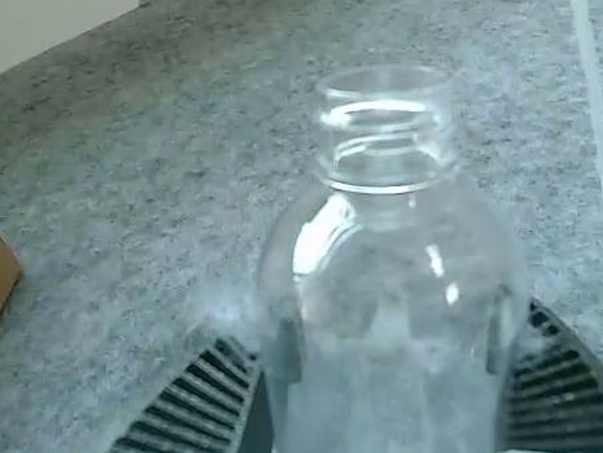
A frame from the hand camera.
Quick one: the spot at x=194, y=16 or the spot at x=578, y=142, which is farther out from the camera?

The spot at x=194, y=16.

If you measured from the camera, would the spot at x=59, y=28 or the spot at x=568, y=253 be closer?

The spot at x=568, y=253.

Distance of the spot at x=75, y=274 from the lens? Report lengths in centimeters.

28.1 cm.

